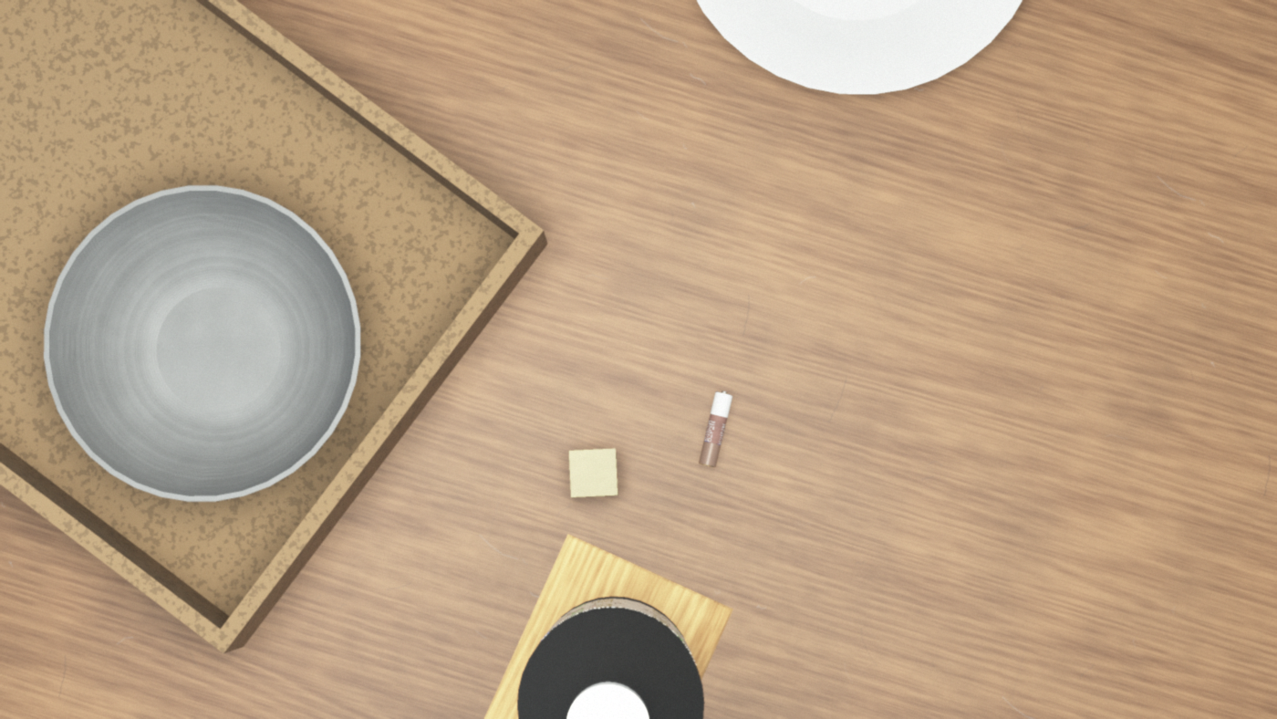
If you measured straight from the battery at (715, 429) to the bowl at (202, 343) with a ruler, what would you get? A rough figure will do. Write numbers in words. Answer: thirty-one centimetres
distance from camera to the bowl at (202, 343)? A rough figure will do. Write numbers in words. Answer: one hundred fifty-five centimetres
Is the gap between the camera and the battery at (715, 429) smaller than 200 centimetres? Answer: yes
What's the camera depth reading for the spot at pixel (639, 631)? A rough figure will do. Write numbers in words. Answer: one hundred five centimetres
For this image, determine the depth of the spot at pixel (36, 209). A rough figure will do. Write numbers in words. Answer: one hundred fifty-six centimetres
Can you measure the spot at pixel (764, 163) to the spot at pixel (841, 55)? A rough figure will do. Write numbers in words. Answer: eight centimetres
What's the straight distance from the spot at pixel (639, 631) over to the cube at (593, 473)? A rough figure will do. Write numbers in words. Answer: forty-eight centimetres
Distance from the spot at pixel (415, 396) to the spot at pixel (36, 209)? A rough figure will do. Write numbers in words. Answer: twenty-seven centimetres
